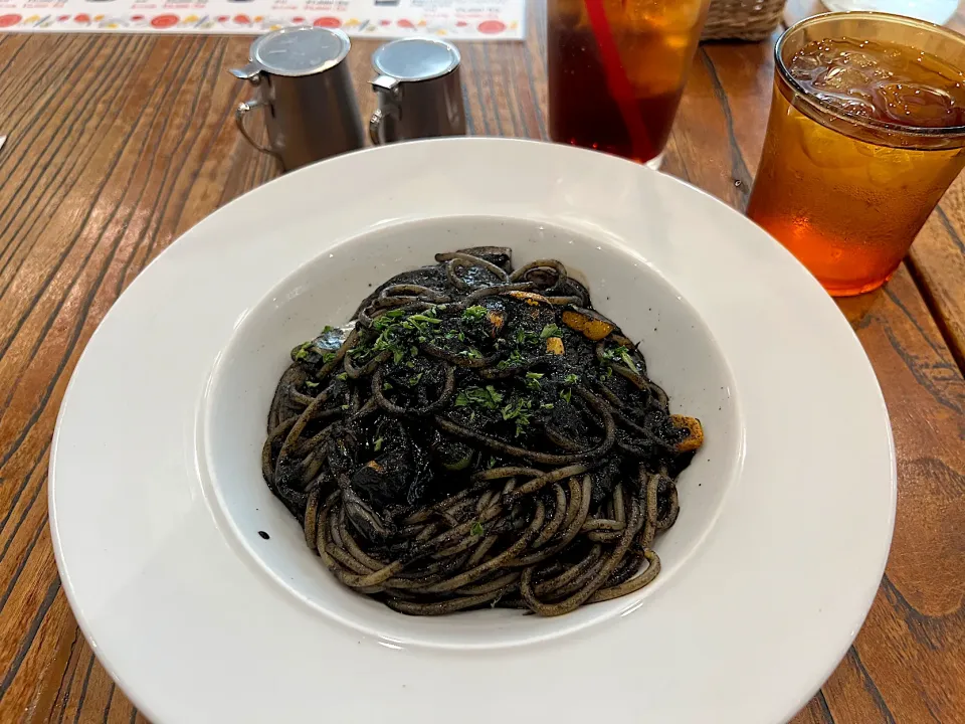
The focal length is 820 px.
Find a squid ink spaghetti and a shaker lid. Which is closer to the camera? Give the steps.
Squid ink spaghetti: at (479, 443), depth ≈ 27.5 cm
Shaker lid: at (300, 50), depth ≈ 37.0 cm
Depths: 27.5 < 37.0
Closer to the camera: squid ink spaghetti
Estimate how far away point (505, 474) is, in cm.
27.3
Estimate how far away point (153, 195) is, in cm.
39.9
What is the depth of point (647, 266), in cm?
30.7
